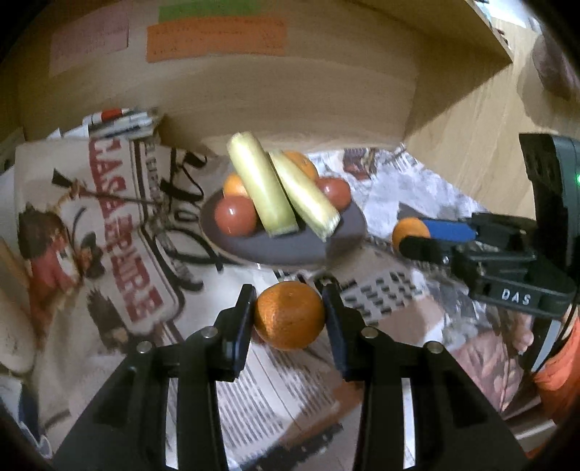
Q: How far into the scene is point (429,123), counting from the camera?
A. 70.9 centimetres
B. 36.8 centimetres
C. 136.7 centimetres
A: B
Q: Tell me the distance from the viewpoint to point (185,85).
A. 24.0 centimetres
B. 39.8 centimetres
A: A
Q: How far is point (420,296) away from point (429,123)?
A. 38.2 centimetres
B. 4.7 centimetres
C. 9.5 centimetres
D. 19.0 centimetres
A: A
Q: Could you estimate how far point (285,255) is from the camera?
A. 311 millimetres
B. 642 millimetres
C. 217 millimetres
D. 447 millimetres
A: C
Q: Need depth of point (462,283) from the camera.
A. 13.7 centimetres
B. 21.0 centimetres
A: B
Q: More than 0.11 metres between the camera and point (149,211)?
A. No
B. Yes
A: B
